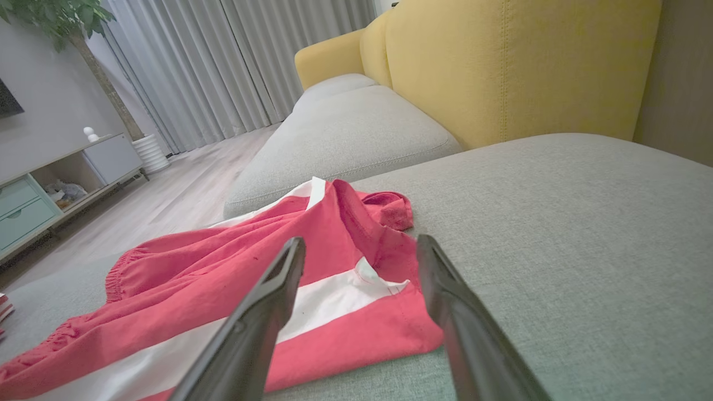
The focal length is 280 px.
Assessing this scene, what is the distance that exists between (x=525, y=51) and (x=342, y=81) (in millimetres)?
1627

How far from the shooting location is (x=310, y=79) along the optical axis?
264.5cm

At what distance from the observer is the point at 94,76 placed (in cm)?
275.4

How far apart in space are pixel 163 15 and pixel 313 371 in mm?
4060

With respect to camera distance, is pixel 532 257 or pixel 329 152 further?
pixel 329 152

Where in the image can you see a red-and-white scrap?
(3, 312)

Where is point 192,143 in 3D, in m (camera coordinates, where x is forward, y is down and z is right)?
(3.569, -0.723, -2.100)

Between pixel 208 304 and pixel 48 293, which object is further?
pixel 48 293

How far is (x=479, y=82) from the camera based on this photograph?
546 millimetres

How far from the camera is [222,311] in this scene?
186 millimetres

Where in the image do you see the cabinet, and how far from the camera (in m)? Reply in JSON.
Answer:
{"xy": [66, 178], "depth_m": 2.132}

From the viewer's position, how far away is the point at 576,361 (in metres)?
0.134

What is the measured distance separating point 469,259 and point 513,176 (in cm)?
15.2

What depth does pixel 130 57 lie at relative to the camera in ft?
10.245

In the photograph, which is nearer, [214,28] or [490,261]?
[490,261]

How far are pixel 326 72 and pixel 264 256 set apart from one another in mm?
2677

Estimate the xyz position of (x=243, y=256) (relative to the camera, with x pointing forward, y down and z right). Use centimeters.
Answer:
(20.8, 4.3, -8.6)

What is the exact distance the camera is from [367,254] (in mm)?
197

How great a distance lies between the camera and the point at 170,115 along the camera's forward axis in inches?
134.24
